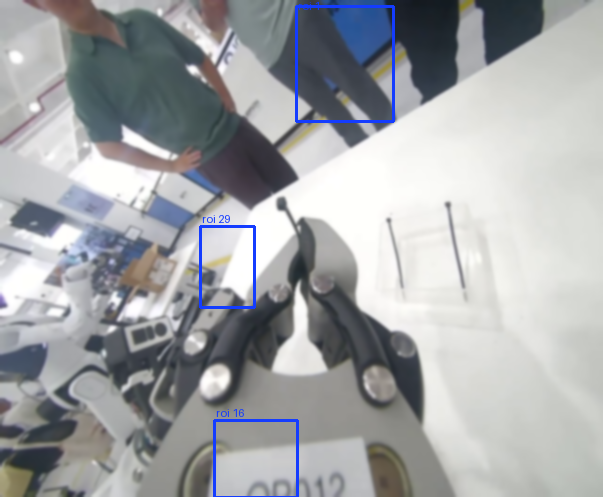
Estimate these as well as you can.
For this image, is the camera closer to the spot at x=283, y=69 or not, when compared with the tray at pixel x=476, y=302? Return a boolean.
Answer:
False
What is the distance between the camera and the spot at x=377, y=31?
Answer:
160.7 centimeters
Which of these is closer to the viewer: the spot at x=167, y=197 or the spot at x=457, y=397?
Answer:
The spot at x=457, y=397
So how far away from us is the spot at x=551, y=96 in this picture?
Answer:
23.9 centimeters
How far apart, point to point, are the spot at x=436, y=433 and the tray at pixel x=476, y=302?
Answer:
12.2 centimeters
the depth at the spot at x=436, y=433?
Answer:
18.4 centimeters
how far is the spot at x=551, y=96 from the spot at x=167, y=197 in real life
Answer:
477.5 centimeters
